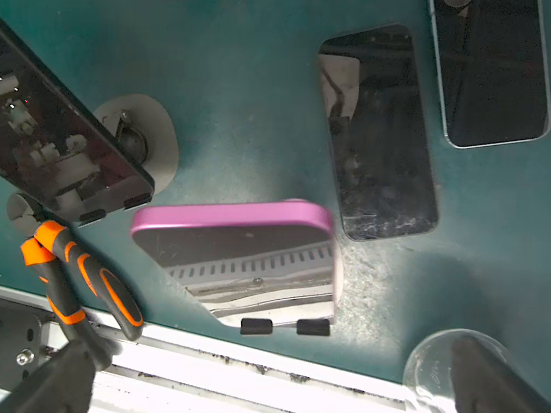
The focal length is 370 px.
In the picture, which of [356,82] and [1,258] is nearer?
[356,82]

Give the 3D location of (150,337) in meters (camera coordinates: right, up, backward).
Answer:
(-0.108, -0.103, -0.334)

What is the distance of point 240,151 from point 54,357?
0.218 meters

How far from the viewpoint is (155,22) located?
0.285m

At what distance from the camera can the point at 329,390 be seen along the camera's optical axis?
0.317 m

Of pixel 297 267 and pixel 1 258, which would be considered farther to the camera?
pixel 1 258

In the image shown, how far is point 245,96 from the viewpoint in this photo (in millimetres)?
285

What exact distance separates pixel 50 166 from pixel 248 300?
0.141 meters

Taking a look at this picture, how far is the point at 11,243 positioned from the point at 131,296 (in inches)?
4.82

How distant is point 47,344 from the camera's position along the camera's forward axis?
340 mm

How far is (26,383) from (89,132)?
0.151 meters

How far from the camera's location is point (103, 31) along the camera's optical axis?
292 mm

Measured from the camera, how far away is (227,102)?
0.945 feet

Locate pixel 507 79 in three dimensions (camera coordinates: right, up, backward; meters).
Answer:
(0.166, 0.086, -0.256)

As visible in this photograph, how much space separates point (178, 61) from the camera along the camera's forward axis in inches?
11.34

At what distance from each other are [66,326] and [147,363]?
0.073 metres

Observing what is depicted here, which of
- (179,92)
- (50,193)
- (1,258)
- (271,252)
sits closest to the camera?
(271,252)

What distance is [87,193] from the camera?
246mm

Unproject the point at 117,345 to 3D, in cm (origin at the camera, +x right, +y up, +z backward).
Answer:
(-13.8, -11.1, -33.6)

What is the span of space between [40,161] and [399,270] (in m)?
0.257

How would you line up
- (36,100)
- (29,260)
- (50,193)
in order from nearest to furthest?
(36,100), (50,193), (29,260)

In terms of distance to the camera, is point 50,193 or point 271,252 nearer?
point 271,252

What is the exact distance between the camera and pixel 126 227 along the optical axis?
31.8cm
